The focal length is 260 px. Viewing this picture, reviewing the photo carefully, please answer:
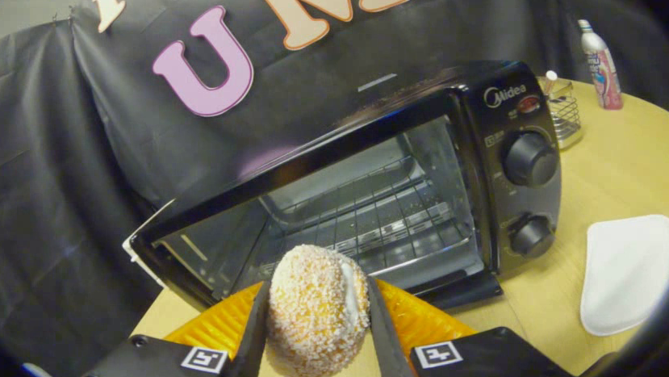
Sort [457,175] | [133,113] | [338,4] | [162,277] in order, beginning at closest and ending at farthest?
[457,175], [162,277], [338,4], [133,113]

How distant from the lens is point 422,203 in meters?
0.325

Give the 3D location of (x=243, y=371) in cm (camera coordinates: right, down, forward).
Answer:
(-2.9, 7.1, 6.3)

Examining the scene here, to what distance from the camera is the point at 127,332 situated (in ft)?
1.689

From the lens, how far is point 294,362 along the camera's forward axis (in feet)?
0.327

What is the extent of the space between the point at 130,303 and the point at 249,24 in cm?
100.2

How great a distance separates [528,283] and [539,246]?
2.71 inches

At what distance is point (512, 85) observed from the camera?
0.113 meters

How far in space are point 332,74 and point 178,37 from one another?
45.4 centimetres

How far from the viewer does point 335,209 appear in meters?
0.395

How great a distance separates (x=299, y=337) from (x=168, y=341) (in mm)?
62

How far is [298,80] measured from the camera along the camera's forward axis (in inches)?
22.26

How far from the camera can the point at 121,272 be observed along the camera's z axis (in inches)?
23.69

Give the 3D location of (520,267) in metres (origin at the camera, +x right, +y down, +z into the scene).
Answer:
(0.189, 0.093, 0.208)

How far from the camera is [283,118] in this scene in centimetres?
62.0

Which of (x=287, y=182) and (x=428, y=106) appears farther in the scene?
(x=287, y=182)

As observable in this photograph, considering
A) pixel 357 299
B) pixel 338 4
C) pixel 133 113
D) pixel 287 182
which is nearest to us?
pixel 357 299

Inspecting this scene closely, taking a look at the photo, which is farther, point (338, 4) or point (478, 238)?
point (338, 4)

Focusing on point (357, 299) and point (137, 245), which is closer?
point (357, 299)

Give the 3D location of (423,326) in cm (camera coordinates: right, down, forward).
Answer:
(3.7, 6.4, 8.9)

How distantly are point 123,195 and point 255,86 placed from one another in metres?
0.619

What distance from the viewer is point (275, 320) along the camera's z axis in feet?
0.373

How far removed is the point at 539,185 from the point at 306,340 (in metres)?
0.164
